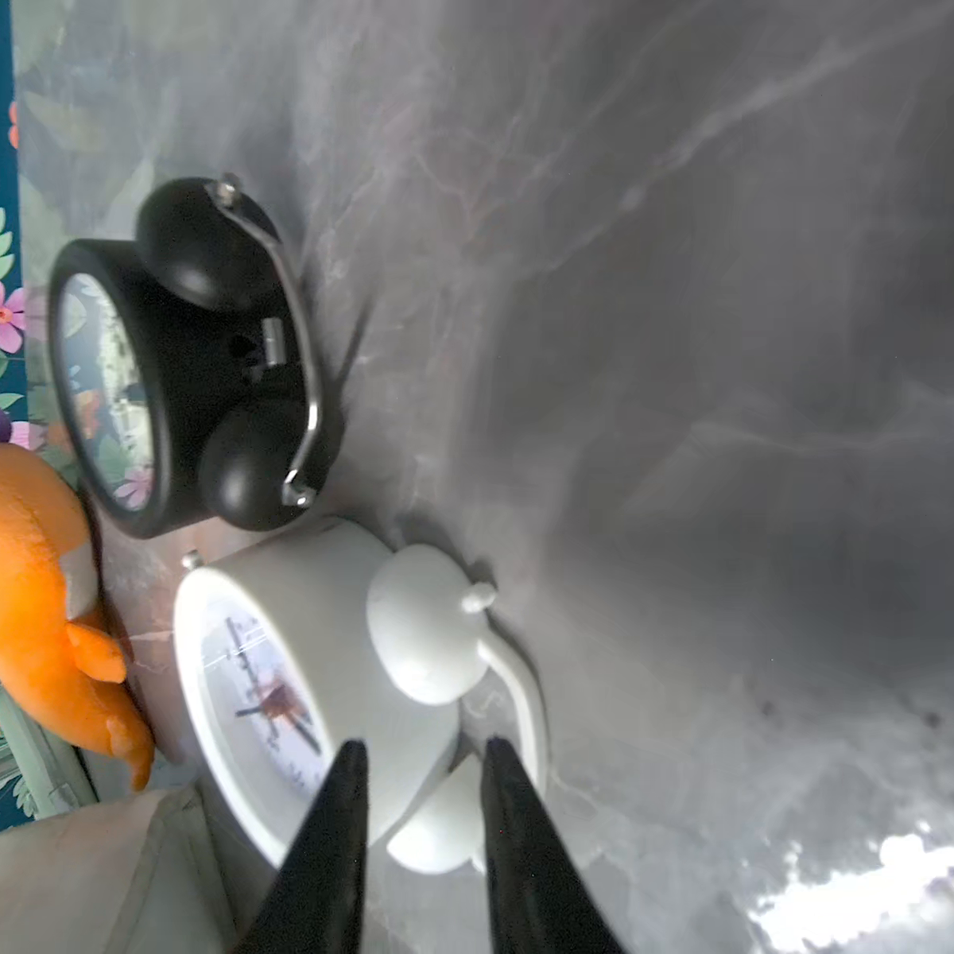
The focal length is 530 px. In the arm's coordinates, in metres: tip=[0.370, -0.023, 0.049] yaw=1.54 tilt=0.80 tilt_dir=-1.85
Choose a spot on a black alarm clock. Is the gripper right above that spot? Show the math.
Black alarm clock: pixel (187, 379)
Spot straight below the gripper: (539, 661)
Gap right in the image ≈ -0.072 m
Gap up in the image ≈ 0.057 m
Image right, in the arm's axes = (cos(yaw), sin(yaw)) = (cos(1.54), sin(1.54)) = (0.031, 1.000)
Image up, in the arm's axes = (-sin(yaw), cos(yaw)) = (-1.000, 0.031)
Move = gap right × image right + gap up × image up = -0.072 × (0.031, 1.000) + 0.057 × (-1.000, 0.031) = (-0.059, -0.070) m
New position = tip + move = (0.370, -0.023) + (-0.059, -0.070) = (0.311, -0.093) m
Length of the move = √((-0.059)² + (-0.070)²) = 0.092 m
Lined up (within 0.02 m)? 0.092 ≥ 0.02, so no
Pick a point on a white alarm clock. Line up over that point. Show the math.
White alarm clock: pixel (335, 641)
Spot straight below the gripper: (539, 661)
Gap right in the image ≈ -0.032 m
Gap up in the image ≈ 0.005 m
Image right, in the arm's axes = (cos(yaw), sin(yaw)) = (cos(1.54), sin(1.54)) = (0.031, 1.000)
Image up, in the arm's axes = (-sin(yaw), cos(yaw)) = (-1.000, 0.031)
Move = gap right × image right + gap up × image up = -0.032 × (0.031, 1.000) + 0.005 × (-1.000, 0.031) = (-0.006, -0.032) m
New position = tip + move = (0.370, -0.023) + (-0.006, -0.032) = (0.364, -0.055) m
Length of the move = √((-0.006)² + (-0.032)²) = 0.033 m
Lined up before the move (within 0.02 m)? 0.033 ≥ 0.02, so no
